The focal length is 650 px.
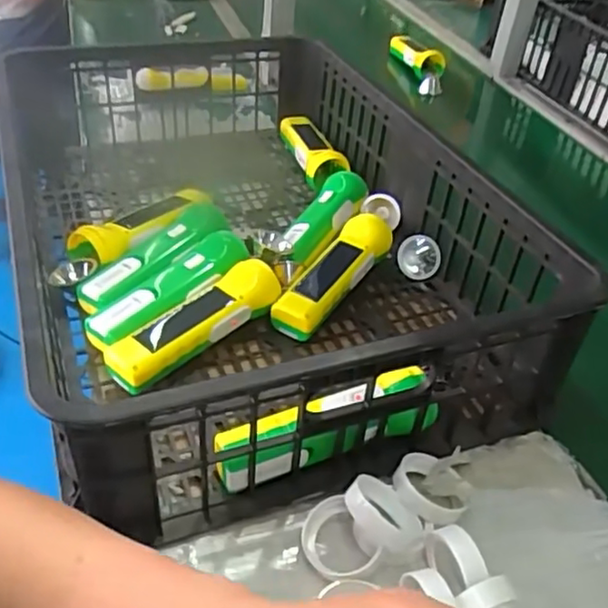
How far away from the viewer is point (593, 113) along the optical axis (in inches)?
41.80

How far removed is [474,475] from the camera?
19.04 inches

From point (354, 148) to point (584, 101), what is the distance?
51.1 cm

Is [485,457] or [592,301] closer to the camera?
[592,301]

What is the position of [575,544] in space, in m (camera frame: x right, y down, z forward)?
(0.186, 0.165, 0.441)

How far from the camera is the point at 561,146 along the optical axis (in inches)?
44.43

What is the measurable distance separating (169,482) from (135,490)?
6.6 cm

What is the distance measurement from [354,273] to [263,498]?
24.6 centimetres

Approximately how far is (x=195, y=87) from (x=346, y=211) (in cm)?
41.0

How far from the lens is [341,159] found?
0.778 meters

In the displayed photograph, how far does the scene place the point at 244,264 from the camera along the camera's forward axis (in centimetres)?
58.7

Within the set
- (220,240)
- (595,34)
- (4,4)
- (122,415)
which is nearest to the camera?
(122,415)

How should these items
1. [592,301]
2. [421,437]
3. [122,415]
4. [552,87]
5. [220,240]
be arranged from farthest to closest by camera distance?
[552,87] → [220,240] → [421,437] → [592,301] → [122,415]

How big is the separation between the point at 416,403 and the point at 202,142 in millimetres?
598

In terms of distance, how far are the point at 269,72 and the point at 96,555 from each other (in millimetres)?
956

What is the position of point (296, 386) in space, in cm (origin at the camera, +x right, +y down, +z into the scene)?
(-0.5, 4.9, 38.4)

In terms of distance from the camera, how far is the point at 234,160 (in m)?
0.891

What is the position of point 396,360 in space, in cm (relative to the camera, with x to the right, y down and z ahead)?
(5.5, 3.4, 38.9)

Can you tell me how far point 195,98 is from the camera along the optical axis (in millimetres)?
972

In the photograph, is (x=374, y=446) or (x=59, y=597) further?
(x=374, y=446)

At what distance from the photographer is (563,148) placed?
1123 mm

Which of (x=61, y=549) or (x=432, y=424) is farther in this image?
(x=432, y=424)

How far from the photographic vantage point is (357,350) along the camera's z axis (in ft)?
1.264
